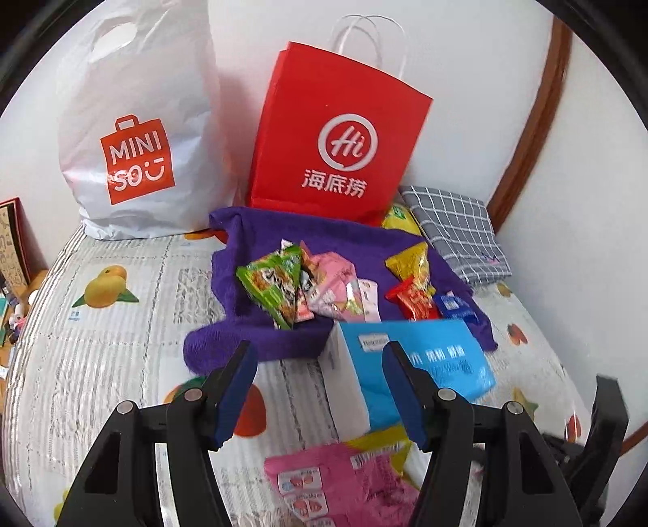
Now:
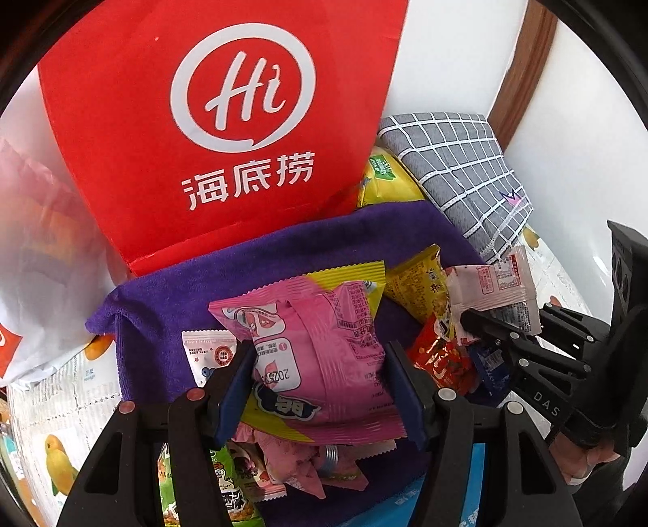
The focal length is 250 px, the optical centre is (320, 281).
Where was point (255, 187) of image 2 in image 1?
[335, 189]
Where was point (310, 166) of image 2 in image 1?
[362, 189]
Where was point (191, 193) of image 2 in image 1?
[306, 178]
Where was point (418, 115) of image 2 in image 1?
[430, 189]
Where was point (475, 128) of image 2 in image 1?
[472, 208]
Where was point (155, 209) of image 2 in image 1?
[287, 176]
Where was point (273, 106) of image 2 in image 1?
[356, 154]
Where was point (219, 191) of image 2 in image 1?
[318, 183]
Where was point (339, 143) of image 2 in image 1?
[378, 183]
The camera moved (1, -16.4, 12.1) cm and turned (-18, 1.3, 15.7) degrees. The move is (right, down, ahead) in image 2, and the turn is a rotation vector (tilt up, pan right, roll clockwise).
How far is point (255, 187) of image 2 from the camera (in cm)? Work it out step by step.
Same point in image 1: (335, 189)
Lens distortion: too large to triangulate
Depth by eye: about 16.7 cm
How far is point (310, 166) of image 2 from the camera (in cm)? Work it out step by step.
Same point in image 1: (362, 189)
Lens distortion: too large to triangulate
Depth by eye: about 17.4 cm
